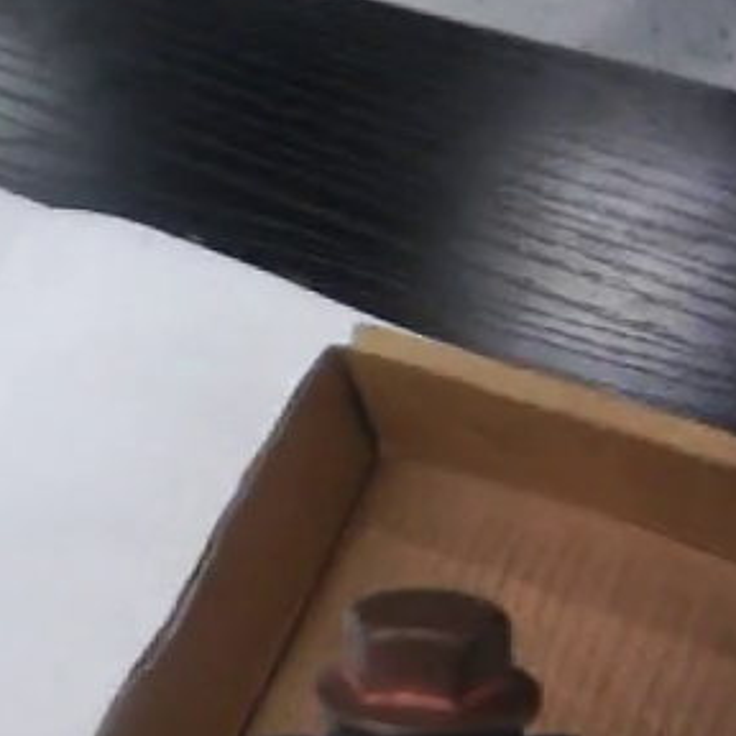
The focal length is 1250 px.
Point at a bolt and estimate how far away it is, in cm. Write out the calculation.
Location: (425, 668)
Edge pixels: (341, 664), (514, 664)
Span in pixels = 514 - 341 = 173 px
True span ≈ 1.5 cm
Depth = focal length · true span / span in pixels = 1250 · 1.5 / 173 = 10.8 cm
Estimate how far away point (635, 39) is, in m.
1.124
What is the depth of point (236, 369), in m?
0.275
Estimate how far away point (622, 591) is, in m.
0.243
